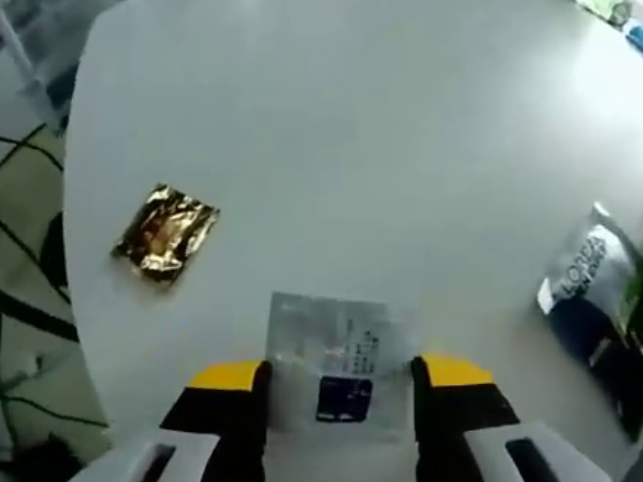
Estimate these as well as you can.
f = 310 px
From the camera's point of view, how much farther is the spot at (227,66) than the white table near (358,117)?
=> 4.7 cm.
Is the gold sachet near (167,235) more in the foreground than the spot at (387,366)?
=> No.
how much further is the spot at (470,25) than the spot at (419,381) from the cam
=> 20.9 cm.
Tell me the distance between the camera and the spot at (394,122).
=> 21.6 cm.
Where along the depth axis is the spot at (287,243), counting from the camera?
=> 17.7 cm.
How distant is the white table near (358,117) from the gold sachet near (167,235)?
=> 15.9 cm.
How far does the spot at (292,210) lie from the point of view of this shot?
=> 18.7 cm.
I want to know how far the spot at (227,66) is from the spot at (394,122).
=> 18.0 cm.
